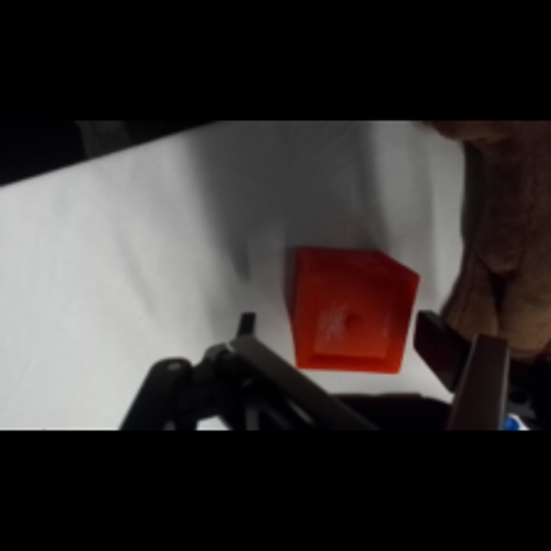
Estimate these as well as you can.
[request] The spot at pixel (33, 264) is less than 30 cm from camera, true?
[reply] yep
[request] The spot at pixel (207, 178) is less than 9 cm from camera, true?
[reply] nope
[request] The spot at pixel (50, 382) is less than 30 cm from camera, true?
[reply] yep
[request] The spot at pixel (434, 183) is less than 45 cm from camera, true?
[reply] yep
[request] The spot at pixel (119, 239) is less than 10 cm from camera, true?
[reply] nope
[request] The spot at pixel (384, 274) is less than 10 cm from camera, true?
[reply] nope
